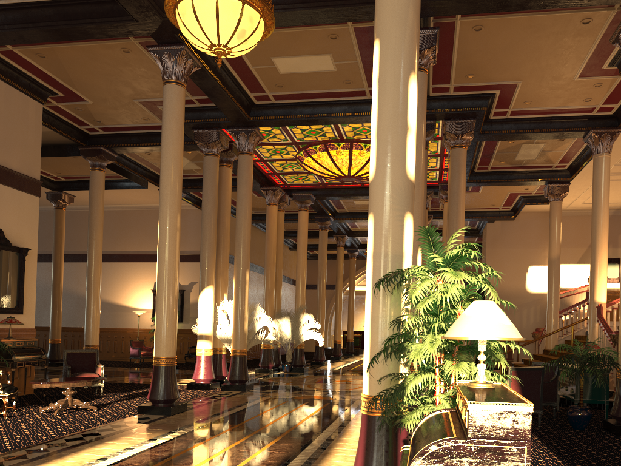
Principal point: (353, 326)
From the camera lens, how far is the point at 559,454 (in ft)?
20.2

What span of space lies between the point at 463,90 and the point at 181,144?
18.3ft

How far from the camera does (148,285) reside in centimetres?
2121

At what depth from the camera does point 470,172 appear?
1559 cm

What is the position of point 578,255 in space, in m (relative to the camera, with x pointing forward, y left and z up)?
(20.87, -8.94, 2.82)

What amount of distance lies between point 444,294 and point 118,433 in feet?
17.8

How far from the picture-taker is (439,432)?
2.32m

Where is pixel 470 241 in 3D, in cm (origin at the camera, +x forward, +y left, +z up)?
(2766, -614, 447)

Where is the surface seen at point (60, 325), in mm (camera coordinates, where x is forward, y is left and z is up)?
(17965, 9940, 50)

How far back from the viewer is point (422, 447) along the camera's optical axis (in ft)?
7.22

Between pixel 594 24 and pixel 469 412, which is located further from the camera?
pixel 594 24

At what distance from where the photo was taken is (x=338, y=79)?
10.1 meters

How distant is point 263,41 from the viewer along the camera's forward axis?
28.9ft

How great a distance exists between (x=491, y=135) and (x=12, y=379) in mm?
10921

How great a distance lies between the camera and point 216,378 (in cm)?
1278

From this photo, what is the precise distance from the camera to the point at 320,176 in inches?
607

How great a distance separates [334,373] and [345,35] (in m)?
10.6

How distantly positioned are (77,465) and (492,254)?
18850mm

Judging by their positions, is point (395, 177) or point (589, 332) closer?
point (395, 177)

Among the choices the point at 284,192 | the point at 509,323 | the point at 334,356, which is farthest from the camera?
the point at 334,356

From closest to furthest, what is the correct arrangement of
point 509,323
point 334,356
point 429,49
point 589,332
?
1. point 509,323
2. point 429,49
3. point 589,332
4. point 334,356

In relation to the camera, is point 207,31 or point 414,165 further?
point 207,31

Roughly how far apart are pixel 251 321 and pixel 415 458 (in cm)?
1070
